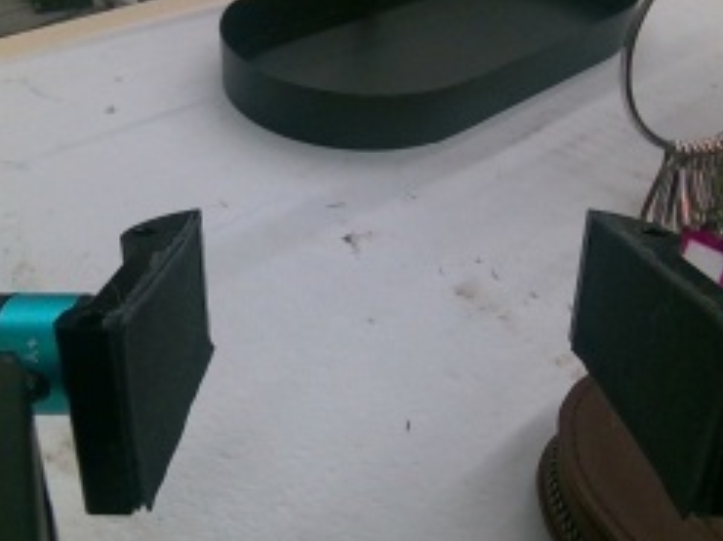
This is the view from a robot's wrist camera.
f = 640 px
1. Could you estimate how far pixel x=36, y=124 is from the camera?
Approx. 30.9cm.
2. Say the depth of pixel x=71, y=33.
Approx. 38.6cm.
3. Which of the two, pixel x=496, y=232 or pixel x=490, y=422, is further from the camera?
Pixel x=496, y=232.
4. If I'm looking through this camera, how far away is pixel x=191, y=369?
Approx. 9.8cm.
